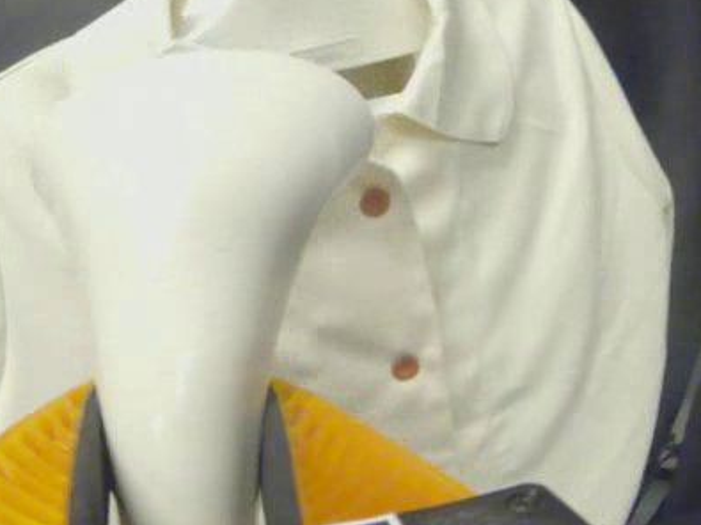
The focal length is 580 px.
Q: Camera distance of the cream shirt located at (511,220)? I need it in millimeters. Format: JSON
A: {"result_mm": 308}
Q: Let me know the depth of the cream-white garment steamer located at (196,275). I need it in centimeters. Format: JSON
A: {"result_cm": 12.5}
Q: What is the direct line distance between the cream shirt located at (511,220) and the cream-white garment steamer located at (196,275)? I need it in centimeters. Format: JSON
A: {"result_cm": 22.1}
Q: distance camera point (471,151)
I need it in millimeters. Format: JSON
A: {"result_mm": 291}
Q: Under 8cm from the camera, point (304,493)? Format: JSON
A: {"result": false}
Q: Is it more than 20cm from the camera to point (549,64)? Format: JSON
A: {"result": true}
